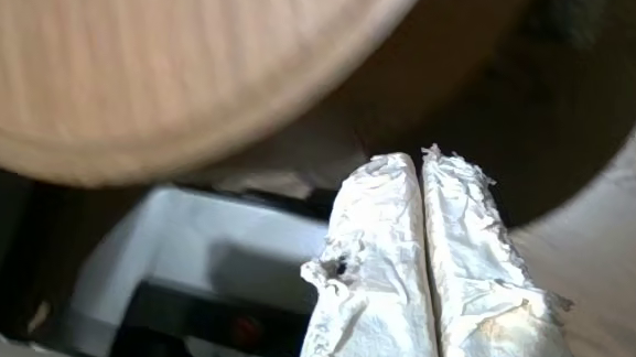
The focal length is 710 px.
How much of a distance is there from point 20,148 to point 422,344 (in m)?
0.309

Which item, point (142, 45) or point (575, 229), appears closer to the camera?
point (142, 45)

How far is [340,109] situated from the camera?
1.014ft

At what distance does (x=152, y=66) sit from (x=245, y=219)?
14.89 inches

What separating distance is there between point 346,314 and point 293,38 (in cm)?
21.5

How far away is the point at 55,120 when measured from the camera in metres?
0.343

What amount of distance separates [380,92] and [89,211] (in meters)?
0.842

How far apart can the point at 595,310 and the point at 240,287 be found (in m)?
0.407

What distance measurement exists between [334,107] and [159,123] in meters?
0.077

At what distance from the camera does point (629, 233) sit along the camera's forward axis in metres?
0.771

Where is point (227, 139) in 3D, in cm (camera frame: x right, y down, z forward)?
(-3.6, -1.6, 29.5)

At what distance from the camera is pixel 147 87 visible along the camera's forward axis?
0.319 meters

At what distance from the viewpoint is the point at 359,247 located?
0.307 feet

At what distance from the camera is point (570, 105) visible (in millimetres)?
791

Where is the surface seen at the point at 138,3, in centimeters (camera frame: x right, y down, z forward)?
(-7.8, -7.6, 32.1)

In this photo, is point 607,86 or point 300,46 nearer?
point 300,46

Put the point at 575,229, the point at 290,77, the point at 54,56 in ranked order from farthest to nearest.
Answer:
the point at 575,229 → the point at 54,56 → the point at 290,77

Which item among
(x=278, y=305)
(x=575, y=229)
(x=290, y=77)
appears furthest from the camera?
(x=575, y=229)

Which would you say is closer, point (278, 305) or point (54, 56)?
point (54, 56)

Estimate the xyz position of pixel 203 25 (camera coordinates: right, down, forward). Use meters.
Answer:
(-0.048, -0.064, 0.305)

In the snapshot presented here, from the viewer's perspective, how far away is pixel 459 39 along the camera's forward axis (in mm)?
337

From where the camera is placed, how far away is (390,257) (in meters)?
0.091

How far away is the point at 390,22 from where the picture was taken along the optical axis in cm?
26.9
